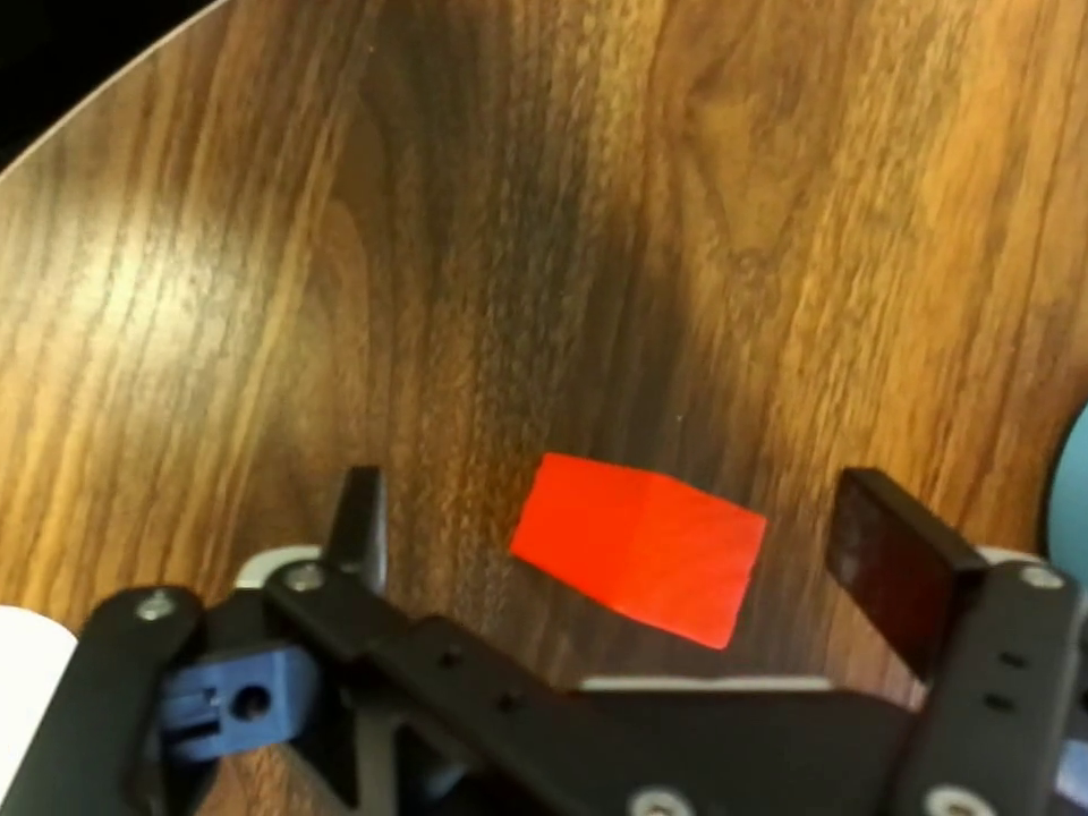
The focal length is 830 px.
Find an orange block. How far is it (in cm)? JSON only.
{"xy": [638, 551], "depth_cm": 16.9}
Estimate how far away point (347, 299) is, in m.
0.21
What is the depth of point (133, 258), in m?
0.20
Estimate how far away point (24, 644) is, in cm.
18.3
